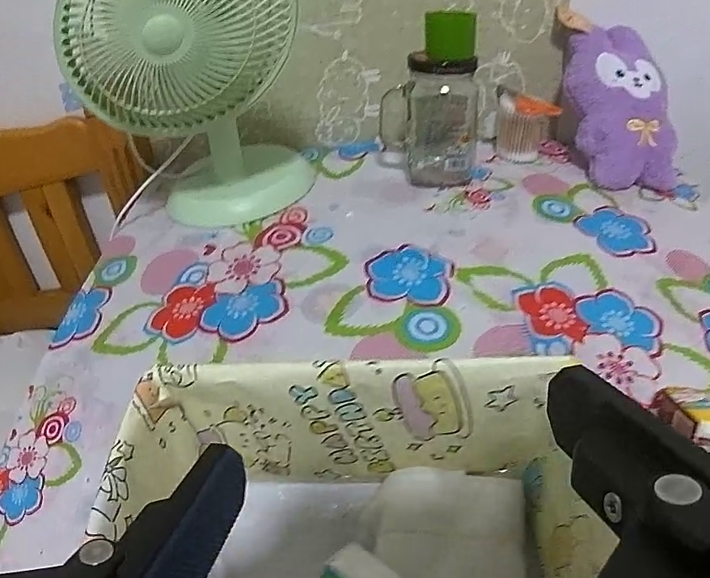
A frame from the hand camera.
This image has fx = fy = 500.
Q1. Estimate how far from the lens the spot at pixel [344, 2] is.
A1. 52.6 centimeters.

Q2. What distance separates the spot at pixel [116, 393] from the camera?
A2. 33.3 centimeters.

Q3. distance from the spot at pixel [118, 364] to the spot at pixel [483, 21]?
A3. 54.5 centimeters.

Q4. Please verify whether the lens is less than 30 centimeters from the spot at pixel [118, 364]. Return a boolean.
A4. False

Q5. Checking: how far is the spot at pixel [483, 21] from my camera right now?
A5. 53.7 centimeters.

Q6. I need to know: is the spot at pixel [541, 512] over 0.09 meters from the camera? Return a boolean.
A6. True

